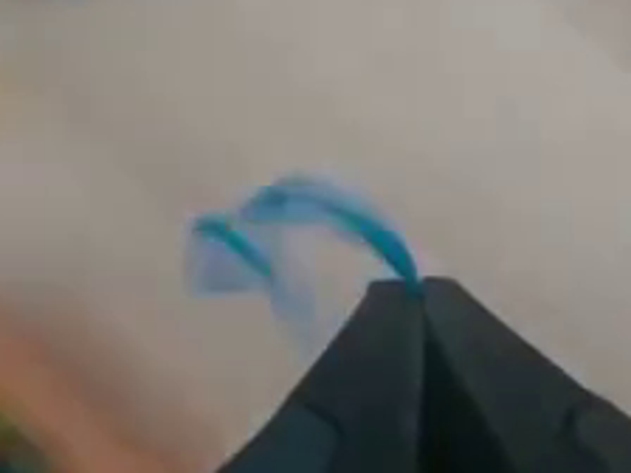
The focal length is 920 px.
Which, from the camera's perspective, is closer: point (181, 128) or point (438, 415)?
point (438, 415)

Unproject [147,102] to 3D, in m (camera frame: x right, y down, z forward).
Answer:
(-0.061, -0.049, 0.330)

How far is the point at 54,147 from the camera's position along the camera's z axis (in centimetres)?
33.3

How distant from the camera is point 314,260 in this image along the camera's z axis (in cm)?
31.4

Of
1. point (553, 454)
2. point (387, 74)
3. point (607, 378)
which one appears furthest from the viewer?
point (387, 74)

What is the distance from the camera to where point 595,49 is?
12.13 inches

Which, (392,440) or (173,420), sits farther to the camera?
(173,420)

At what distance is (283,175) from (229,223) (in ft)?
0.082

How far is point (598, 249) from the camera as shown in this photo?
30.1 cm

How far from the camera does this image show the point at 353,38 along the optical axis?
1.055 feet

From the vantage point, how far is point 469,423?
3.06 inches

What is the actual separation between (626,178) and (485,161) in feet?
0.152

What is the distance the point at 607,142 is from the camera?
0.304 meters

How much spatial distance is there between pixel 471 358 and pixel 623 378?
0.226 m

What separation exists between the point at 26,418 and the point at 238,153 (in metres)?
0.116

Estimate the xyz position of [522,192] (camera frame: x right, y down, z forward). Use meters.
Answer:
(0.069, -0.015, 0.306)

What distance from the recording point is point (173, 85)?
1.080ft

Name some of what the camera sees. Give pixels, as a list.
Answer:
- blue rubber band (294, 235)
